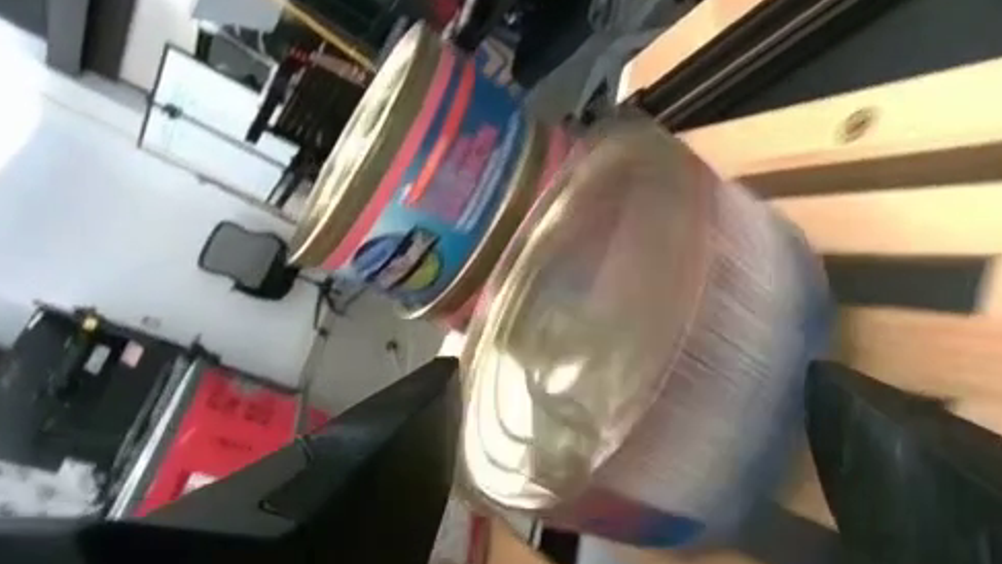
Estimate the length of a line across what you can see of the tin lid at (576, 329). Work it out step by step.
Physical size ≈ 8.2 cm
Endpoints: (495, 501), (669, 135)
Size in pixels = sqrt((669 - 495)^2 + (501 - 135)^2) = 405 px
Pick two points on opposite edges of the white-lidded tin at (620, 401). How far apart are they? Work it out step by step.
Physical size ≈ 7.3 cm
Endpoints: (557, 521), (736, 185)
Size in pixels = sqrt((736 - 557)^2 + (521 - 185)^2) = 381 px
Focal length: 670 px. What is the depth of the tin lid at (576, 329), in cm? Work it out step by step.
Distance from the camera = focal length * physical size / size in pixels = 670 * 8.2 / 405 = 13.6 cm
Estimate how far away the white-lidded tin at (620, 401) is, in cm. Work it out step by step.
Distance from the camera = focal length * physical size / size in pixels = 670 * 7.3 / 381 = 12.8 cm
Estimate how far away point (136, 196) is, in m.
3.816
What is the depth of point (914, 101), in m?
0.148
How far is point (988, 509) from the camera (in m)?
0.068
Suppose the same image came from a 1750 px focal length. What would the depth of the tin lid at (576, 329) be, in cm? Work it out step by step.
Distance from the camera = focal length * physical size / size in pixels = 1750 * 8.2 / 405 = 35.4 cm
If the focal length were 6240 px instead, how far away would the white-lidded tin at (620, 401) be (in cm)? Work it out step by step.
Distance from the camera = focal length * physical size / size in pixels = 6240 * 7.3 / 381 = 119.6 cm
